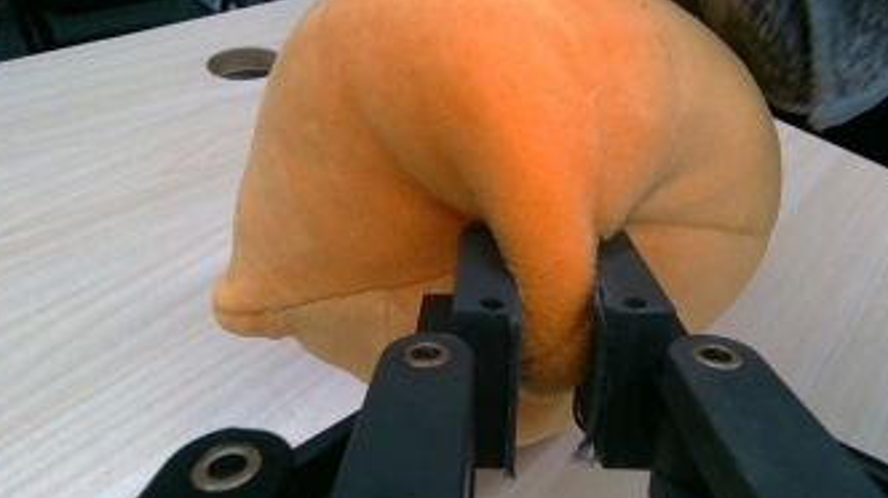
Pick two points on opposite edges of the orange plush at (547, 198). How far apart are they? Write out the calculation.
True size ≈ 10.0 cm
Opposite edges: (264, 89), (748, 277)
Apparent size = √((748 − 264)² + (277 − 89)²) = 519 px
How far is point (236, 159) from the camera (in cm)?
31.2
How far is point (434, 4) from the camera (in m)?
0.078
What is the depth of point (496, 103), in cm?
7.6
